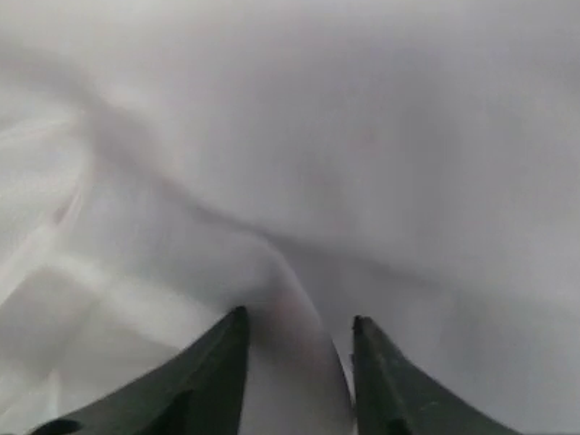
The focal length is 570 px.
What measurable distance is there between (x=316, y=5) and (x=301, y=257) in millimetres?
62

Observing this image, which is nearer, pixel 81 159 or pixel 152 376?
pixel 152 376

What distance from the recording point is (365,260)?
5.96 inches

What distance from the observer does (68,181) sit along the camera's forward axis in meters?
0.143

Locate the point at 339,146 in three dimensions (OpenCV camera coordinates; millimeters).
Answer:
(12, -18, 144)

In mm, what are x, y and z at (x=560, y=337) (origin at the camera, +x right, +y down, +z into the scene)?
(79, 35, 159)

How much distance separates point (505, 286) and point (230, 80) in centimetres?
9.2

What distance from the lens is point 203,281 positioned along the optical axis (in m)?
0.147

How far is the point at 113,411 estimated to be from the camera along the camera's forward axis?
83mm

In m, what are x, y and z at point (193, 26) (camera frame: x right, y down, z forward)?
(-0.022, -0.044, 0.136)

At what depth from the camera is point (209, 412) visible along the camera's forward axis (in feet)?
0.333

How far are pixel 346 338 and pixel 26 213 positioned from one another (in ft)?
0.292

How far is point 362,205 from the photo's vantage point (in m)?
0.148

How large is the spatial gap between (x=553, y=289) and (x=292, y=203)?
7.8 centimetres

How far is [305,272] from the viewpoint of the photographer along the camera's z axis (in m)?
0.151

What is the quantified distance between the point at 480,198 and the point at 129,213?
91 mm

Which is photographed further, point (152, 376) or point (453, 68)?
point (453, 68)

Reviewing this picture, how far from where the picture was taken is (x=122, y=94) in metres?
0.139

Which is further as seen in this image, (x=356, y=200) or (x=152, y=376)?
(x=356, y=200)

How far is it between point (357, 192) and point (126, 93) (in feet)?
0.201

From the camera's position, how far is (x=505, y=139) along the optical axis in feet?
0.476
